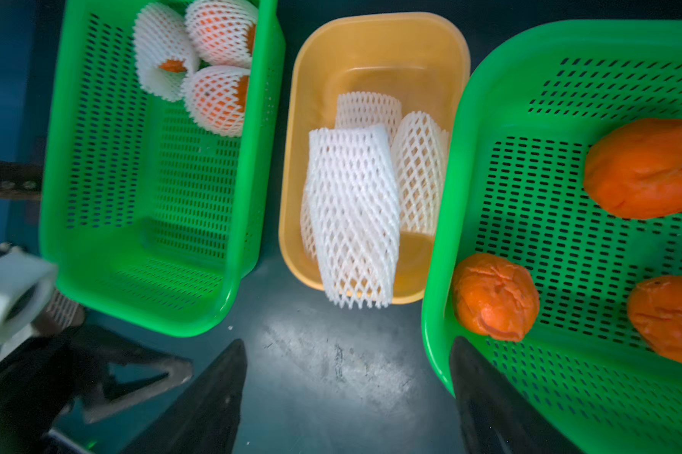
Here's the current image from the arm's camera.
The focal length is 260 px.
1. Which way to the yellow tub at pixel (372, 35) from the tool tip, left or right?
Right
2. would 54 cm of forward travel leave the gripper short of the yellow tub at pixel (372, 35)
No
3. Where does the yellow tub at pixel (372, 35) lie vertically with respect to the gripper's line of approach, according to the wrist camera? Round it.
12 cm up
